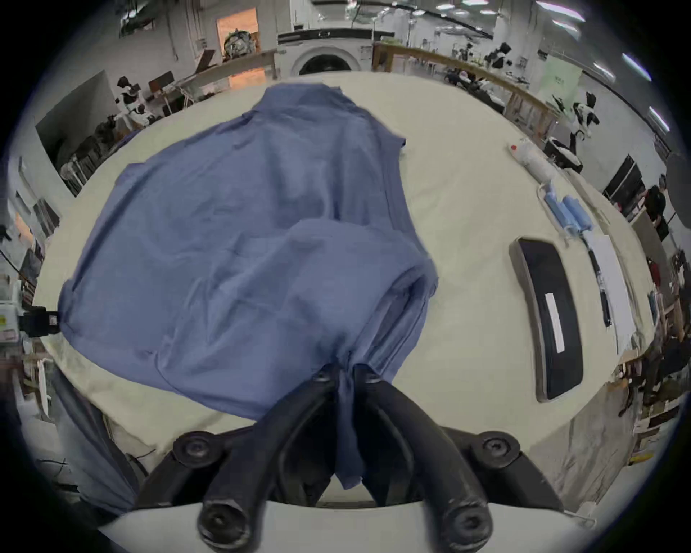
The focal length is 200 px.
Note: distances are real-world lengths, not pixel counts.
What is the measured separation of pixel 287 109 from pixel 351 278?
1.150ft

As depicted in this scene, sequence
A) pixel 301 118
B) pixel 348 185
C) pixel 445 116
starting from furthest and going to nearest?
1. pixel 445 116
2. pixel 301 118
3. pixel 348 185

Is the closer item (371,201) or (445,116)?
(371,201)

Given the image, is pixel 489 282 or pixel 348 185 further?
pixel 348 185

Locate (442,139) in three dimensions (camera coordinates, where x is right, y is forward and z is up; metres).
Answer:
(0.164, 0.272, 0.232)

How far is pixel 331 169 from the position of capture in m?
0.200

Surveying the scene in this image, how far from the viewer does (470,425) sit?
10.9 cm

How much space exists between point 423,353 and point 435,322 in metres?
0.026

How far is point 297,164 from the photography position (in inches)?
7.74

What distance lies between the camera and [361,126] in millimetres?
251

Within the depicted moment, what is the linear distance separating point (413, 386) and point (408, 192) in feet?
0.618

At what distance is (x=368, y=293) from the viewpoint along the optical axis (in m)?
0.123

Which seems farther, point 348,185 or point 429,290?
point 348,185

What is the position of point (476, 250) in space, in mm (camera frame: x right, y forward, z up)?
(128, 173, 26)

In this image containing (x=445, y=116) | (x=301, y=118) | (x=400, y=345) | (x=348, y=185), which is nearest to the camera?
(x=400, y=345)

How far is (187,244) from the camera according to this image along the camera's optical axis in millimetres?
165

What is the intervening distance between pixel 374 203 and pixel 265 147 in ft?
0.602

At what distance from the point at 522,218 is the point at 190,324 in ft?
1.253

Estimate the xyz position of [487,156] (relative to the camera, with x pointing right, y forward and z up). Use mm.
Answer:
(248, 260, 210)

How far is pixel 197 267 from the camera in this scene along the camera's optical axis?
6.10 inches

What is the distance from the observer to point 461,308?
149 millimetres

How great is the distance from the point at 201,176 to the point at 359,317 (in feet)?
0.910

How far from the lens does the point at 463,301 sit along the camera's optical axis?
0.152 metres
